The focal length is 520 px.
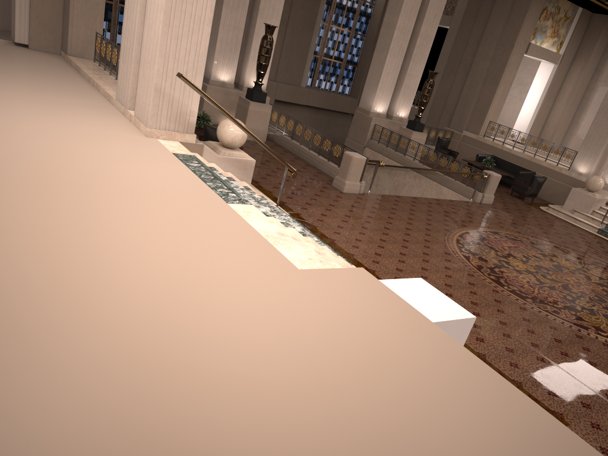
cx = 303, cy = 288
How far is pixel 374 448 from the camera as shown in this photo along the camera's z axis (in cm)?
285

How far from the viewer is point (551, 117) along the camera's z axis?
22237 millimetres

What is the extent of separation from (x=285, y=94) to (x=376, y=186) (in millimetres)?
7928

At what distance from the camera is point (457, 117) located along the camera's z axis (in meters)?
20.3

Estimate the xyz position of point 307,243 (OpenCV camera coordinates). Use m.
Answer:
(0.05, -0.52, 6.11)

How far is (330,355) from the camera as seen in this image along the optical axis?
356cm

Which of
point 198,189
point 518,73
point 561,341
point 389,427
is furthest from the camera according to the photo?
point 518,73

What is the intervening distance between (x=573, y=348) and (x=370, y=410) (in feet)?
17.0

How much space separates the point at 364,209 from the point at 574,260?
4.80 m

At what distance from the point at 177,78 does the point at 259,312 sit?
4859 mm

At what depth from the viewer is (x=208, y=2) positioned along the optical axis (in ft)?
23.0

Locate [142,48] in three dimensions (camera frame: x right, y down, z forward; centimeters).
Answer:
(-232, -343, 749)

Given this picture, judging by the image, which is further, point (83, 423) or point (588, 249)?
point (588, 249)

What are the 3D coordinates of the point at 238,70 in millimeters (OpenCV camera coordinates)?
(-1846, -6165, 14854)

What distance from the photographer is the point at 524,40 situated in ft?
60.5

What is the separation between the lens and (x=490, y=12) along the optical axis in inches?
750

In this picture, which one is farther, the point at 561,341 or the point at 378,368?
the point at 561,341

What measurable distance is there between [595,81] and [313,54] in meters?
11.8

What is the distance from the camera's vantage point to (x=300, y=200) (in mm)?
10050

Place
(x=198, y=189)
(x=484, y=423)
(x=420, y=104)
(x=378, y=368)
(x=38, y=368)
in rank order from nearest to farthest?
(x=38, y=368), (x=484, y=423), (x=378, y=368), (x=198, y=189), (x=420, y=104)

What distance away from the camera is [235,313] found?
12.3 ft

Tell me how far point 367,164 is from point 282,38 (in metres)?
8.19
